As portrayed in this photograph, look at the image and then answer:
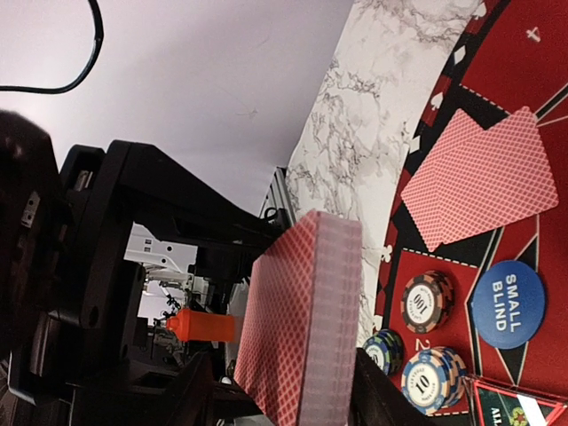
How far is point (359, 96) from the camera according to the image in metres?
0.340

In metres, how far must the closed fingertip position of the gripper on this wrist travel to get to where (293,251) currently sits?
0.039

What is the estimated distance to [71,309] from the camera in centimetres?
7.9

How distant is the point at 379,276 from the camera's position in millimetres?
251

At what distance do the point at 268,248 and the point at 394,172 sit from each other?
177 mm

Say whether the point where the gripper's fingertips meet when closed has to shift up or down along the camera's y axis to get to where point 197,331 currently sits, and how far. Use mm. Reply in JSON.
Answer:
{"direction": "down", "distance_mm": 264}

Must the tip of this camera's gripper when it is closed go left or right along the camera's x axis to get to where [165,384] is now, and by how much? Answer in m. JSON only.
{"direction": "left", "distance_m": 0.047}

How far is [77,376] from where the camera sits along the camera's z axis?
0.081 meters

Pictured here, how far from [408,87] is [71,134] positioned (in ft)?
2.014

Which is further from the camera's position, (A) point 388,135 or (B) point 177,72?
(B) point 177,72

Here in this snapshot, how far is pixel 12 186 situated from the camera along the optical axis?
32 millimetres

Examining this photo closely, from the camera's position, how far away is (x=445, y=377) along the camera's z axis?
0.454 feet

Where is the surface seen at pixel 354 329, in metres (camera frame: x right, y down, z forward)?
(0.021, 0.031, 0.075)

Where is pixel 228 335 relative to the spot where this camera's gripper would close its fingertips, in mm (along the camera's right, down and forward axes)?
(-132, 285, 685)

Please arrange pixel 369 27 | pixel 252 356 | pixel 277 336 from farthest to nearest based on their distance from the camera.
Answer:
pixel 369 27
pixel 252 356
pixel 277 336

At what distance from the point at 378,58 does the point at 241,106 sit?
0.974 feet

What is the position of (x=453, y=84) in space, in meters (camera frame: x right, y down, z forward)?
(0.134, -0.096, 0.193)

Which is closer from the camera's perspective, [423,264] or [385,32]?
[423,264]

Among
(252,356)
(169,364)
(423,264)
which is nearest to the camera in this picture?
(252,356)

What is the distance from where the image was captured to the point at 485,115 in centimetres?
16.4

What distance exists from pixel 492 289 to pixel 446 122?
0.126 m

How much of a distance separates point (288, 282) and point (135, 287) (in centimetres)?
8.5

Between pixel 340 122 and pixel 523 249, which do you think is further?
pixel 340 122

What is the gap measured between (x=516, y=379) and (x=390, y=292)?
128 mm

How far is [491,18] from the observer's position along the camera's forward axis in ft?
0.500

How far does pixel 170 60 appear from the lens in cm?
46.4

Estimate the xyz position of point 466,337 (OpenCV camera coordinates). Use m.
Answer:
(0.116, 0.078, 0.152)
